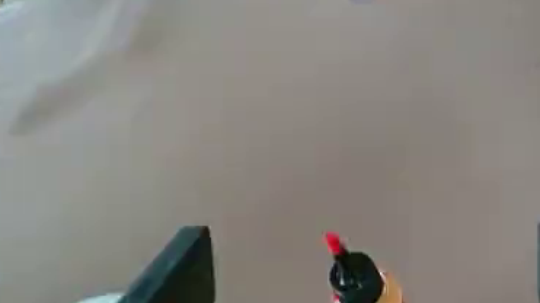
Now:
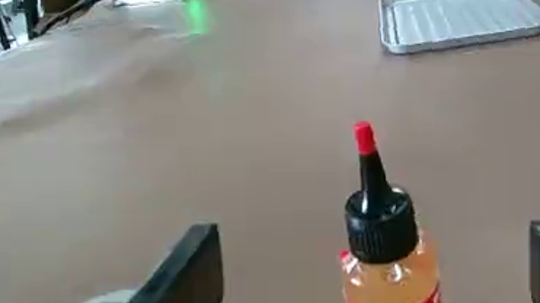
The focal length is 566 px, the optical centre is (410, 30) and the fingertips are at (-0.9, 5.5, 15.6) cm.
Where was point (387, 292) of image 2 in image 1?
out of view
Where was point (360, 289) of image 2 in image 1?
out of view
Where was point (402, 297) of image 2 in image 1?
out of view
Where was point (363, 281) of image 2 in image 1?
out of view
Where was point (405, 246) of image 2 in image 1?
[375, 295]
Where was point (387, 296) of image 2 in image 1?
out of view
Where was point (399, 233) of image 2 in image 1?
[369, 291]
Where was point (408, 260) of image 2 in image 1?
[380, 301]
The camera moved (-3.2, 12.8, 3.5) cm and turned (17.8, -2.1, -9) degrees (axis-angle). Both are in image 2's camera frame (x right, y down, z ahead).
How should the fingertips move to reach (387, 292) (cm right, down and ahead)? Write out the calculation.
Match in image 1: out of view, so can't triangulate
Depth: about 17.8 cm
Right of the camera = (x - centre x) * depth / focal length = (387 - 410) * 17.8 / 566 = -0.7 cm
Down from the camera = (y - centre y) * depth / focal length = (292 - 30) * 17.8 / 566 = 8.2 cm
From the fingertips = (right, down, depth) - fingertips = (-0.7, 8.2, 17.8) - (-0.9, 5.5, 15.6) = (0.2, 2.7, 2.2) cm
Would the fingertips close on that exact spot? no
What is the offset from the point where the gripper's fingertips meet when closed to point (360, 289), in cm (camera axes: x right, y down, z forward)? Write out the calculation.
Match in image 1: out of view, so can't triangulate
Depth: about 18.0 cm
Right of the camera = (x - centre x) * depth / focal length = (360 - 410) * 18.0 / 566 = -1.6 cm
Down from the camera = (y - centre y) * depth / focal length = (289 - 30) * 18.0 / 566 = 8.2 cm
From the fingertips = (right, down, depth) - fingertips = (-1.6, 8.2, 18.0) - (-0.9, 5.5, 15.6) = (-0.7, 2.7, 2.4) cm
Would the fingertips close on that exact spot? no
